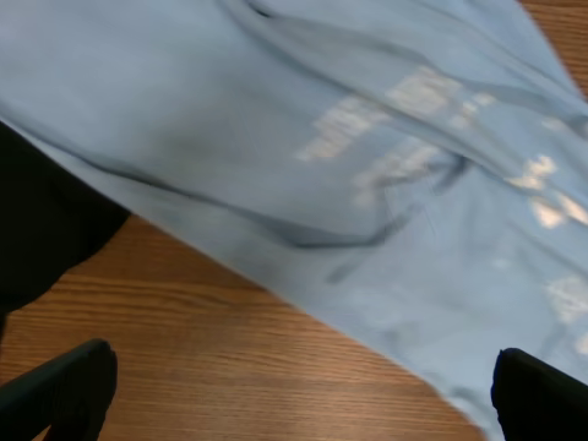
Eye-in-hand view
In the left-right direction, the black garment near (14, 221) is displaced from the claw by 18 centimetres left.
In the pointing direction, the distance still to close between the jaws and the blue garment near (364, 142) is 19 centimetres.
Along the gripper's pointing direction, the black garment near (14, 221) lies ahead of the fingertips by 15 centimetres.
The left/right displacement of the blue garment near (364, 142) relative to the tool tip is 4 centimetres right.
